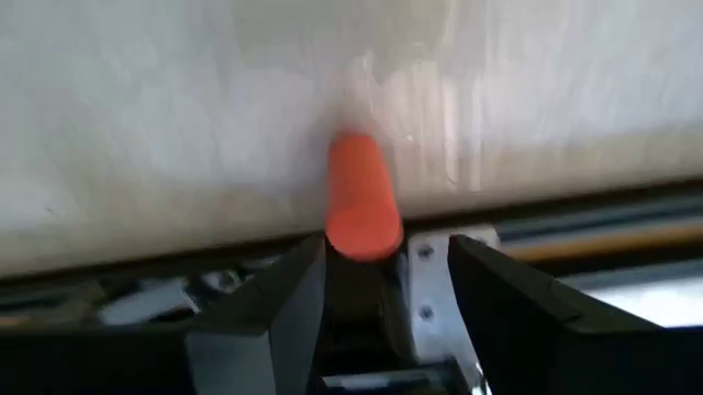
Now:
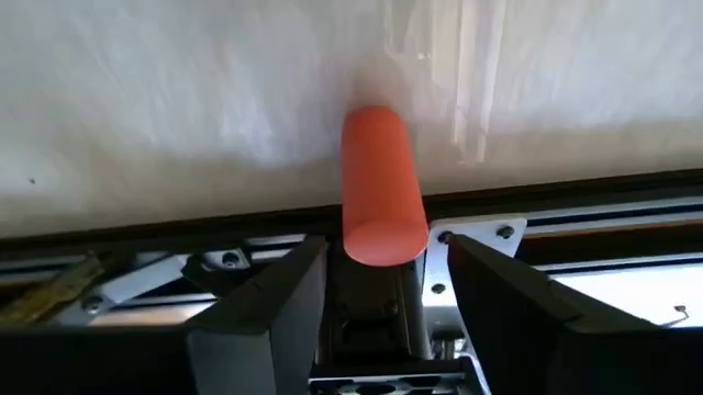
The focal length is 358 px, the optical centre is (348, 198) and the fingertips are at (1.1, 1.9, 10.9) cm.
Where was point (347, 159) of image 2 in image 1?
[332, 171]
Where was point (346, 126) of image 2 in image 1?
[331, 150]
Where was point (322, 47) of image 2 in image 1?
[310, 84]
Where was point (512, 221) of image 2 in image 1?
[486, 232]
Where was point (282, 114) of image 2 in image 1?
[275, 143]
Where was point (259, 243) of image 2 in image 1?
[254, 265]
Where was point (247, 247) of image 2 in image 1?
[243, 270]
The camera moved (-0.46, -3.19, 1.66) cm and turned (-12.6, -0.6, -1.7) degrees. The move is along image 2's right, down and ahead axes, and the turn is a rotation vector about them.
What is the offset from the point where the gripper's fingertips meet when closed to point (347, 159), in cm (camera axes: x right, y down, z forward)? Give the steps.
Match in image 1: (332, 171)
Lens distortion: small
Corrected for the turn = (332, 171) rotated by (12.6, 0.6, 1.7) degrees = (337, 89)
Parallax in y = 89 - 159 = -70 px
Pixels from centre = 89 - 198 = -109 px
Depth = (focal length * move down - pixels from centre * move ahead) / parallax = (358 * (-3.19) - (-109) * 1.66) / (-70) = (-1142.02 - (-180.94)) / (-70) = -961.08 / (-70) = 13.7 cm
Right of the camera = (x - centre x) * depth / focal length = (347 - 348) * 13.7 / 358 = 0.0 cm
Down from the camera = (y - centre y) * depth / focal length = (159 - 198) * 13.7 / 358 = -1.5 cm
Offset = (right, down, depth) - fingertips = (0.0, -1.5, 13.7) - (1.1, 1.9, 10.9) = (-1.1, -3.4, 2.8) cm
Between the fingers? no
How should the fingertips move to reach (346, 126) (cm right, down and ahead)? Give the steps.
Match in image 1: (331, 150)
Lens distortion: small
Corrected for the turn = (331, 150) rotated by (12.6, 0.6, 1.7) degrees = (337, 66)
Parallax in y = 66 - 126 = -60 px
Pixels from centre = 66 - 198 = -132 px
Depth = (focal length * move down - pixels from centre * move ahead) / parallax = (358 * (-3.19) - (-132) * 1.66) / (-60) = (-1142.02 - (-219.12)) / (-60) = -922.9 / (-60) = 15.4 cm
Right of the camera = (x - centre x) * depth / focal length = (346 - 348) * 15.4 / 358 = -0.1 cm
Down from the camera = (y - centre y) * depth / focal length = (126 - 198) * 15.4 / 358 = -3.1 cm
Offset = (right, down, depth) - fingertips = (-0.1, -3.1, 15.4) - (1.1, 1.9, 10.9) = (-1.2, -5.0, 4.5) cm
Between the fingers? no
